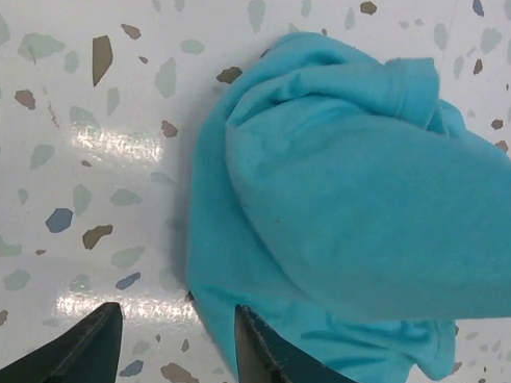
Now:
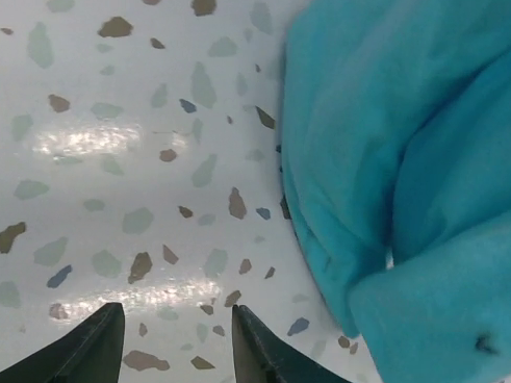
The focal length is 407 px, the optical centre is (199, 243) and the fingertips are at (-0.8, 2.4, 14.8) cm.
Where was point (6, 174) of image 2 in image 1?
[109, 180]
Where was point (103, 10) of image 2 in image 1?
[226, 59]
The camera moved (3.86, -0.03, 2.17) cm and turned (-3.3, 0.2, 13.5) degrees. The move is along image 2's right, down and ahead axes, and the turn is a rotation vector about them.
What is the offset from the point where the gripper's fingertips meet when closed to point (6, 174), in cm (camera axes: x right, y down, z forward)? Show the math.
Same point in image 1: (109, 180)
Lens distortion: small
With the camera's turn undone = (109, 180) rotated by (3.3, -0.2, -13.5) degrees = (92, 179)
Disparity in x = 92 - 6 = 86 px
Pixels from centre = 92 - 199 = -107 px
Depth = (focal length * move right - pixels from centre * move ahead) / disparity = (407 * 3.86 - (-107) * 2.17) / 86 = (1571.02 - (-232.19)) / 86 = 1803.21 / 86 = 21.0 cm
Right of the camera = (x - centre x) * depth / focal length = (6 - 199) * 21.0 / 407 = -10.0 cm
Down from the camera = (y - centre y) * depth / focal length = (174 - 243) * 21.0 / 407 = -3.6 cm
From the fingertips = (right, down, depth) - fingertips = (-10.0, -3.6, 21.0) - (-0.8, 2.4, 14.8) = (-9.2, -6.0, 6.2) cm
Is that point where the fingertips would close? no
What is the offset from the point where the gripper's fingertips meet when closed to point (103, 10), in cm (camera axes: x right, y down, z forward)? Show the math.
Same point in image 1: (226, 59)
Lens distortion: small
With the camera's turn undone = (226, 59) rotated by (3.3, -0.2, -13.5) degrees = (178, 29)
Disparity in x = 178 - 103 = 75 px
Pixels from centre = 178 - 199 = -21 px
Depth = (focal length * move right - pixels from centre * move ahead) / disparity = (407 * 3.86 - (-21) * 2.17) / 75 = (1571.02 - (-45.57)) / 75 = 1616.59 / 75 = 21.6 cm
Right of the camera = (x - centre x) * depth / focal length = (103 - 199) * 21.6 / 407 = -5.1 cm
Down from the camera = (y - centre y) * depth / focal length = (10 - 243) * 21.6 / 407 = -12.4 cm
From the fingertips = (right, down, depth) - fingertips = (-5.1, -12.4, 21.6) - (-0.8, 2.4, 14.8) = (-4.3, -14.8, 6.8) cm
Is that point where the fingertips would close? no
